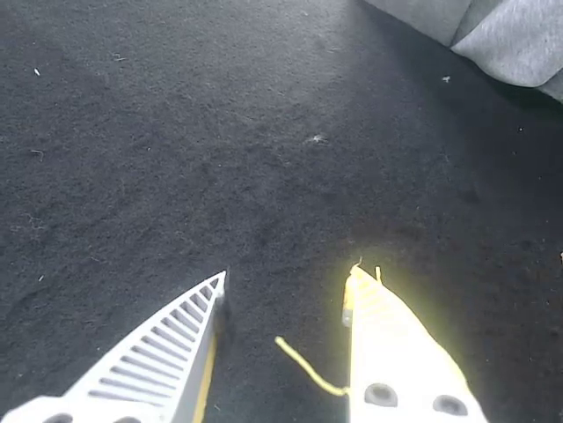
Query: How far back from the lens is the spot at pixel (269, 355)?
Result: It's roughly 7.5 in from the lens.
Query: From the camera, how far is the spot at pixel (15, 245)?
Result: About 7.9 in from the camera.
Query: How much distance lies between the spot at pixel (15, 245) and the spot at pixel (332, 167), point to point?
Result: Around 7.4 in.
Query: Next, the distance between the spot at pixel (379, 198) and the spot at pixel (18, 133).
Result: Looks like 8.9 in.
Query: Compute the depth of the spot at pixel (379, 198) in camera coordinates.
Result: It's 10.4 in away.
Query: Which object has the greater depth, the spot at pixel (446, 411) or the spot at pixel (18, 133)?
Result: That would be the spot at pixel (18, 133).
